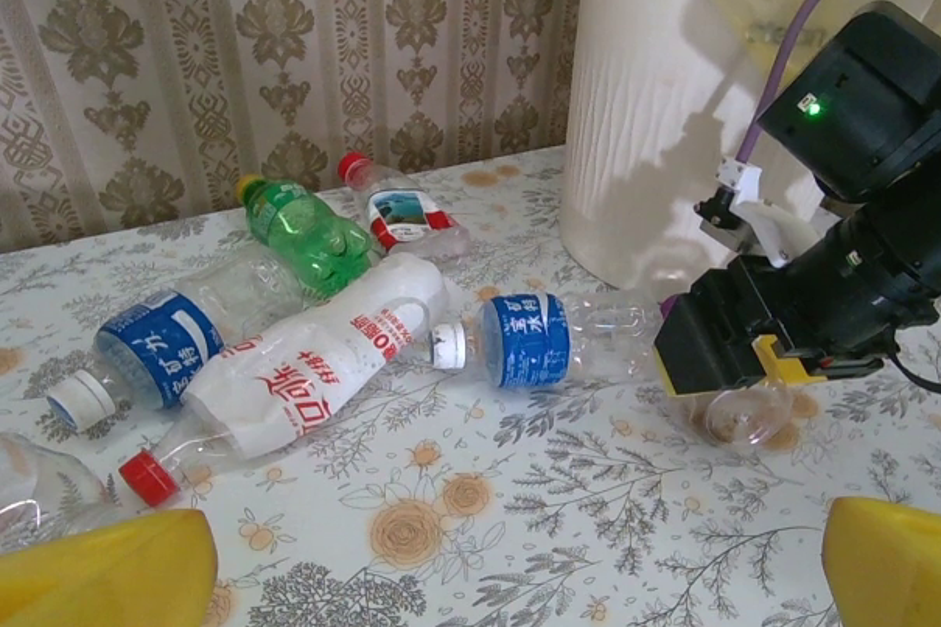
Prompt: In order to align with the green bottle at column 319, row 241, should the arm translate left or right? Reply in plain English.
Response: With respect to the fingers, the green bottle at column 319, row 241 is located on the left.

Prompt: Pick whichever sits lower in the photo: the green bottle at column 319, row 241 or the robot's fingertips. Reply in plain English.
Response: The robot's fingertips are lower in the photo.

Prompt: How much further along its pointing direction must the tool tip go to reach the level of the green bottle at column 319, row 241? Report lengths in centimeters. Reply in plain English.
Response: The green bottle at column 319, row 241 lies ahead of the gripper tips, along the gripper axis, by 37.3 cm.

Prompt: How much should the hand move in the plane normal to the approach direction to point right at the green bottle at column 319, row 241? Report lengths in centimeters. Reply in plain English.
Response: The sideways and vertical offset from the gripper's axis to the green bottle at column 319, row 241 is 14.4 cm left and 8.3 cm down.

